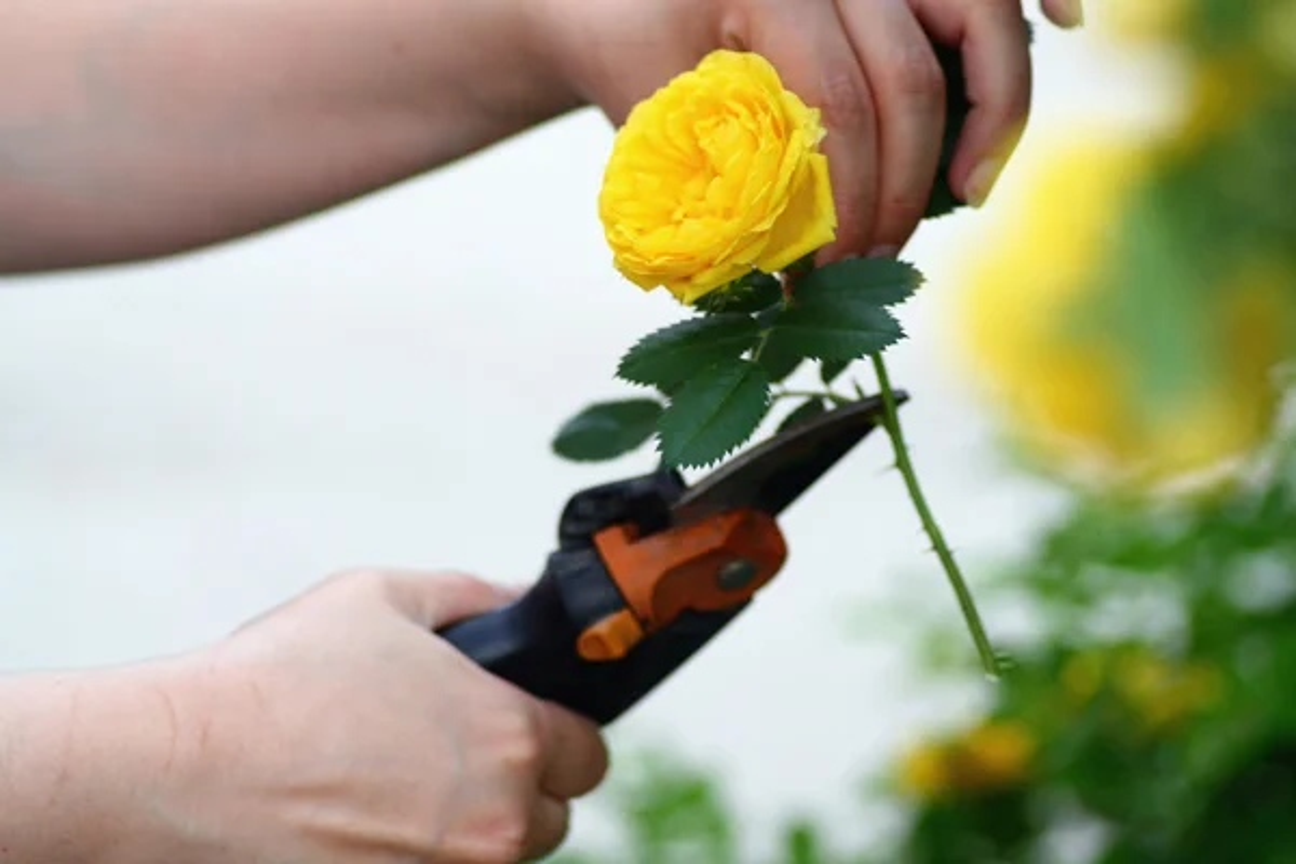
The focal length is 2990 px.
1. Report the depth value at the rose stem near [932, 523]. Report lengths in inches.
22.5 inches.
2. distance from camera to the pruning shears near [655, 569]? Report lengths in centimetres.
67.0 centimetres.
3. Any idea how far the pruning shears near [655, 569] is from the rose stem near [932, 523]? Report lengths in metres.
0.111 metres.
